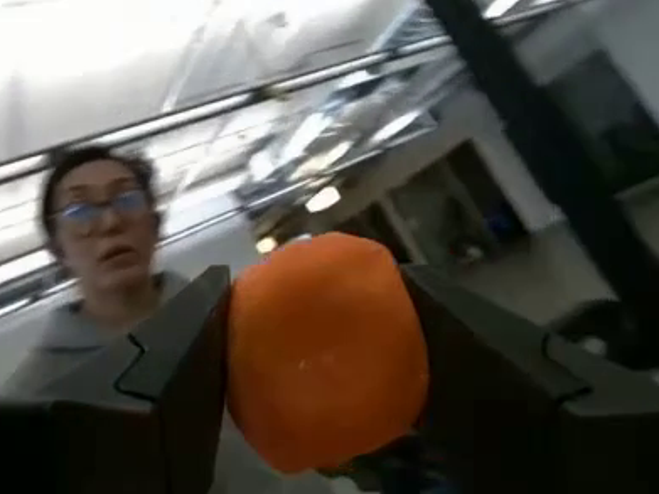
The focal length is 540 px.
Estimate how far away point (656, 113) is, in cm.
451.3
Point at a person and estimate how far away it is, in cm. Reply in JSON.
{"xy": [98, 252], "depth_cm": 65.5}
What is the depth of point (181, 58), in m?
3.404
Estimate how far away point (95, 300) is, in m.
0.665
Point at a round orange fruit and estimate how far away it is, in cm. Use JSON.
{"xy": [327, 351], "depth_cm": 8.9}
